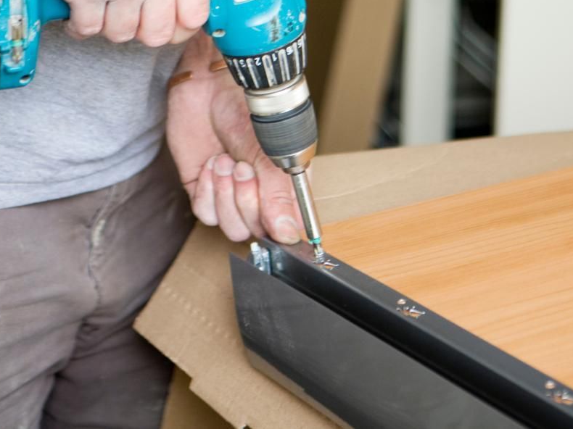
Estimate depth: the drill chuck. Roughly 87.7 centimetres
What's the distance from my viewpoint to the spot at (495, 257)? Roughly 84.6 centimetres
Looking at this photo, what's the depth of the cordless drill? Roughly 86.4 centimetres
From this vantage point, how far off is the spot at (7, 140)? Roughly 90.7 centimetres
